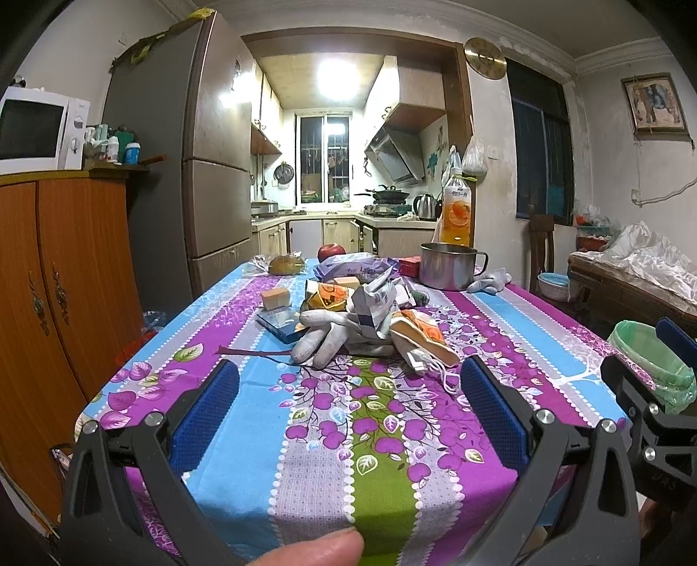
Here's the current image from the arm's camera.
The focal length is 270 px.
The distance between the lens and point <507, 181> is 59.1 in.
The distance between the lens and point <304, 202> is 142.7 in.
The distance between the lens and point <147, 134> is 26.5 in.
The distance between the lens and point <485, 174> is 58.2 in.
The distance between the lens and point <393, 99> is 65.8 in.
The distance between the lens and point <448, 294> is 22.2 in.
